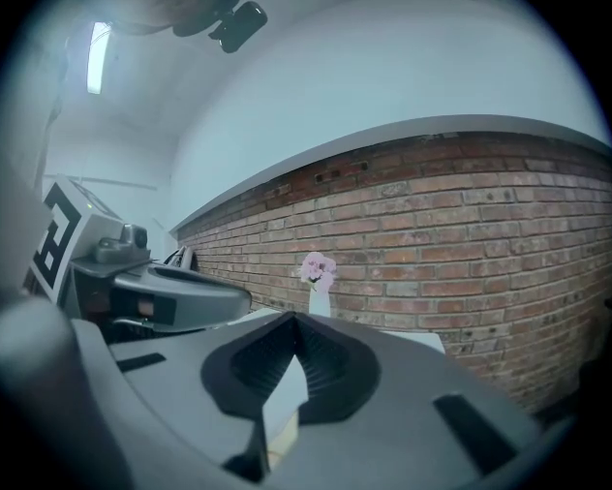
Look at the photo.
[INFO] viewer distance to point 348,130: 39 cm
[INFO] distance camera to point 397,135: 37 cm
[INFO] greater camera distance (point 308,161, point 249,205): point 249,205
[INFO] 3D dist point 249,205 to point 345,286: 68 cm
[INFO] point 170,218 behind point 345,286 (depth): 95 cm
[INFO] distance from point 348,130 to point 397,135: 17 cm
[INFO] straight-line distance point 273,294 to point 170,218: 187 cm
